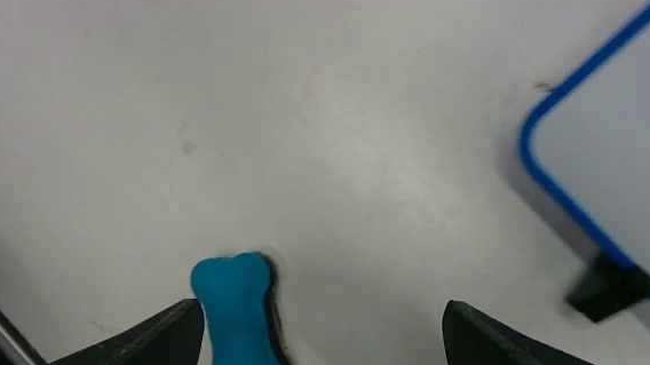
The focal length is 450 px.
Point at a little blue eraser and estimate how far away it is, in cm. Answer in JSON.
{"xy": [242, 332], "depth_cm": 20.6}
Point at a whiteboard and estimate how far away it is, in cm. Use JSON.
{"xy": [634, 145], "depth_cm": 16.7}
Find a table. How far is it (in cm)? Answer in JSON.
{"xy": [337, 111], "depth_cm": 22.2}
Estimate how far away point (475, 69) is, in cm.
21.5
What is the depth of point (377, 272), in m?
0.221
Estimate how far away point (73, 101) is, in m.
0.236
